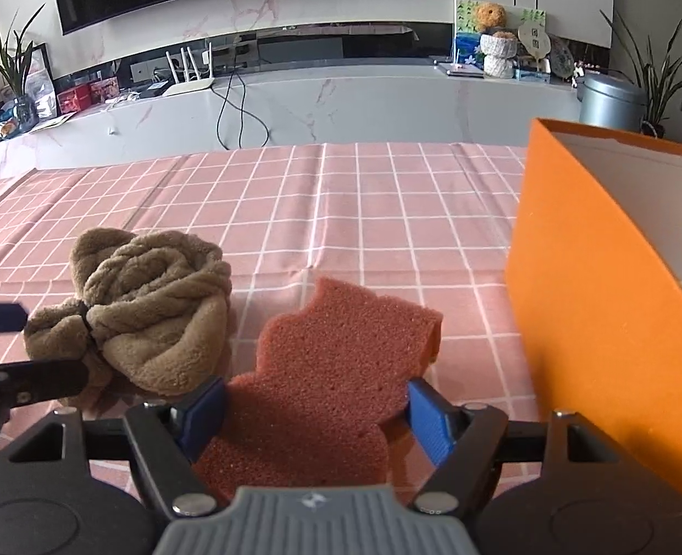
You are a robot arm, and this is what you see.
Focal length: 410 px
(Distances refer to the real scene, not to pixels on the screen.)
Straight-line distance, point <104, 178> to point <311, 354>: 0.5 m.
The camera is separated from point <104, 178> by 0.5 m.
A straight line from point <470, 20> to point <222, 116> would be 1.0 m long.
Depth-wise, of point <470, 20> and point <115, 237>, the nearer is point <115, 237>.
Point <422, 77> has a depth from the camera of 1.3 m.
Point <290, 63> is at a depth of 1.5 m.
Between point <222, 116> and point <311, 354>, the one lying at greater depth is point <222, 116>.
